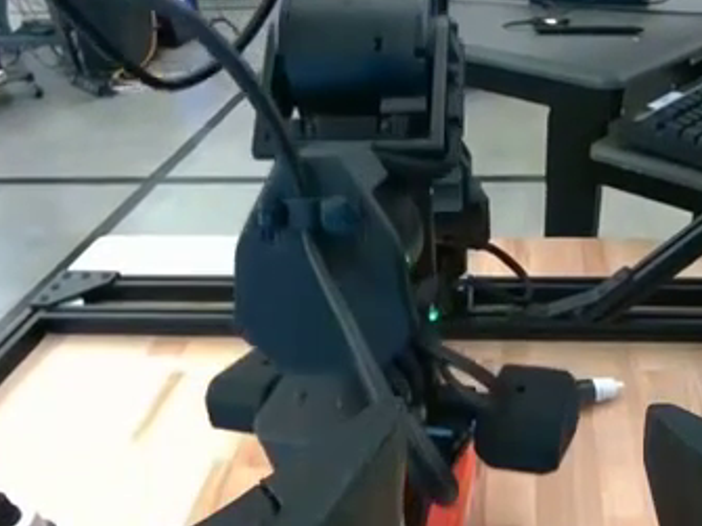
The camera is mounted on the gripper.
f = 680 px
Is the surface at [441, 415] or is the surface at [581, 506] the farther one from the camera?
the surface at [581, 506]

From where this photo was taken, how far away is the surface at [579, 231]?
approximately 85.1 centimetres

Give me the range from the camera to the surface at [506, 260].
approximately 62.0 centimetres

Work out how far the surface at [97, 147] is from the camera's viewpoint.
approximately 359.2 centimetres

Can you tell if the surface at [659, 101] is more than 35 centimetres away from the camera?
yep

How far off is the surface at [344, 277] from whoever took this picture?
approximately 23.0 centimetres

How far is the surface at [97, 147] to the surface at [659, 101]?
approximately 325.6 centimetres

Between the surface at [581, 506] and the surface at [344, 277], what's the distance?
approximately 28.7 centimetres

